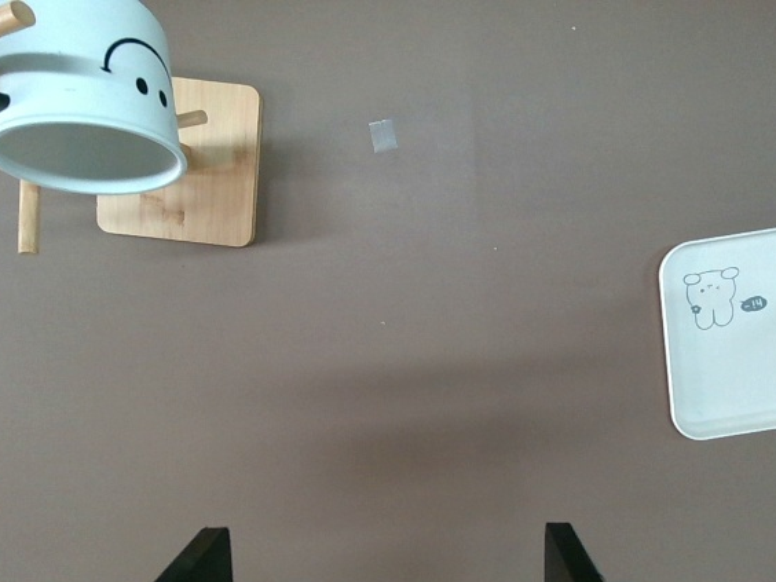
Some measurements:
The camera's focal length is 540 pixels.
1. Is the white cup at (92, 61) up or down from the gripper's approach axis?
Up.
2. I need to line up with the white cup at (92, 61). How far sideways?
157 mm to the left.
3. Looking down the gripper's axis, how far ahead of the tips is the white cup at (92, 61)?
118 mm.
